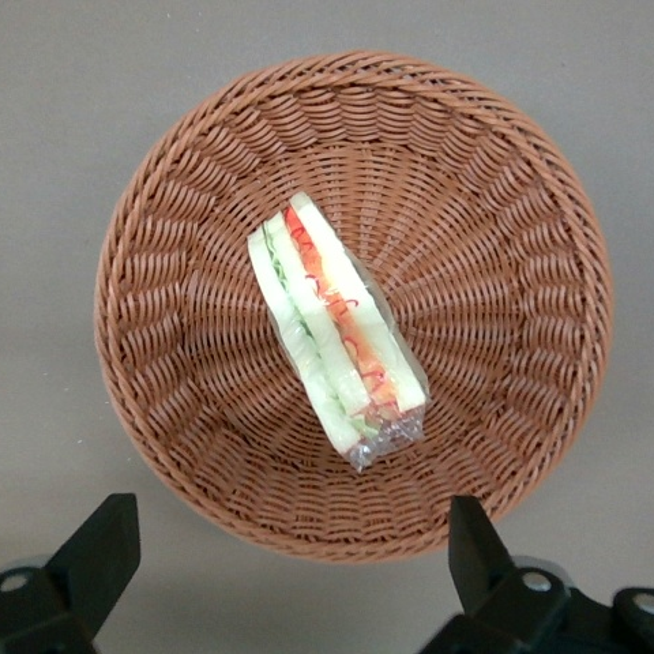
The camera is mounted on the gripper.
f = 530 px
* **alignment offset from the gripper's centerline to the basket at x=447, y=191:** 8 cm to the right, 11 cm up
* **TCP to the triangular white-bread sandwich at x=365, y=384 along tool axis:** 7 cm
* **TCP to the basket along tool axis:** 18 cm
